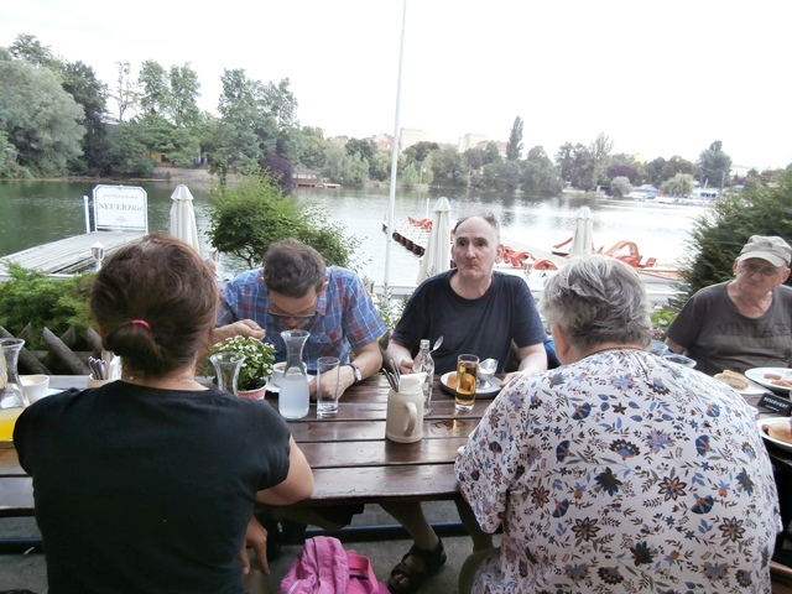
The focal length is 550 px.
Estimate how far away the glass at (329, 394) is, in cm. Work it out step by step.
Endpoints: (328, 356), (327, 417)
Real size ≈ 15.7 cm
Apparent size = √((328 - 327)² + (417 - 356)²) = 61 px
Distance = focal length · real size / apparent size = 550 · 15.7 / 61 = 141.6 cm
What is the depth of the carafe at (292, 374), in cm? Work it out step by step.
Endpoints: (297, 329), (293, 419)
Real size ≈ 23.1 cm
Apparent size = √((297 - 293)² + (419 - 329)²) = 90 px
Distance = focal length · real size / apparent size = 550 · 23.1 / 90 = 141.2 cm
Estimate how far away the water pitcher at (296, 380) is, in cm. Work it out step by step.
Endpoints: (294, 329), (293, 420)
Real size ≈ 23.1 cm
Apparent size = √((294 - 293)² + (420 - 329)²) = 91 px
Distance = focal length · real size / apparent size = 550 · 23.1 / 91 = 139.6 cm
